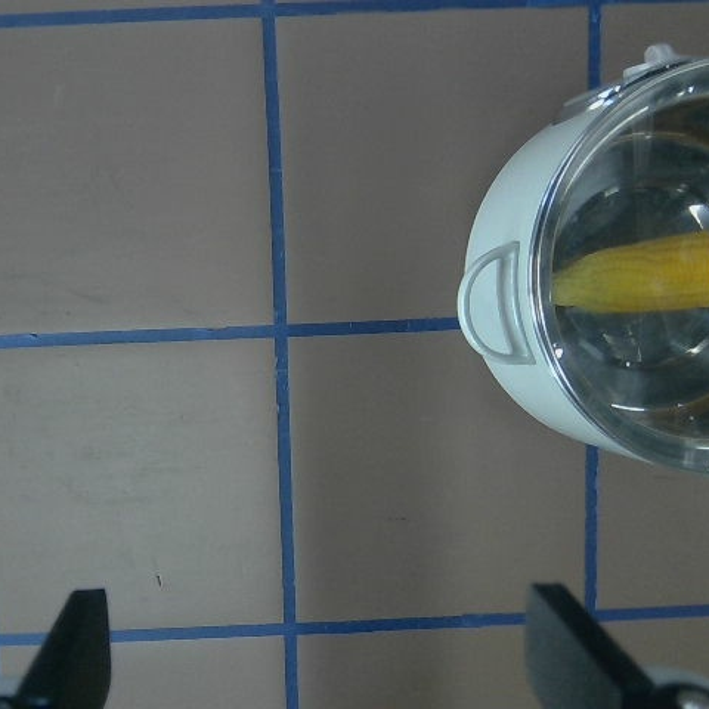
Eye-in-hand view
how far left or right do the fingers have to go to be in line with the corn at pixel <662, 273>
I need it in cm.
24.5 cm to the right
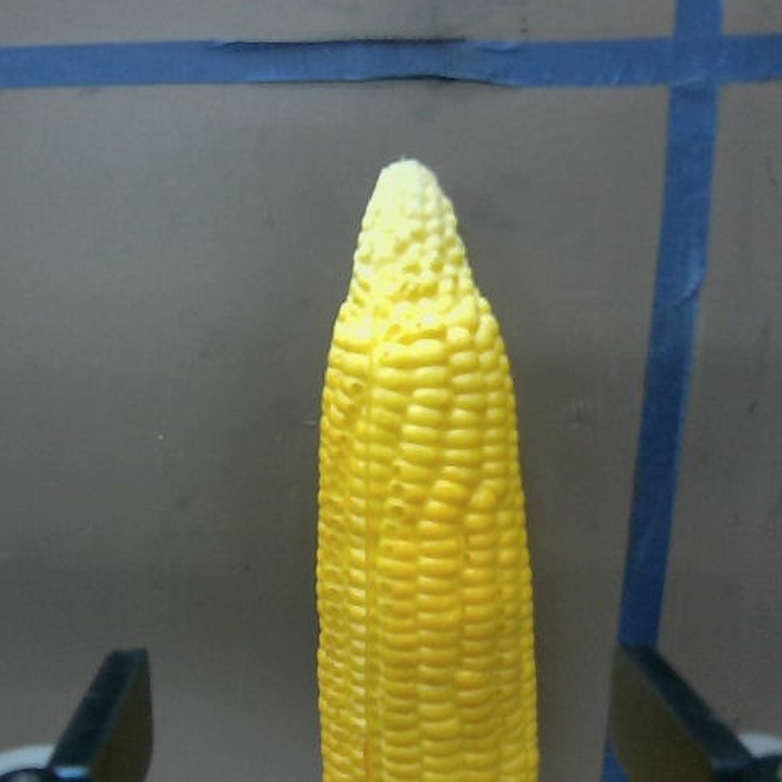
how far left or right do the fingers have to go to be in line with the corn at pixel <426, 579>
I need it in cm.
1.0 cm to the right
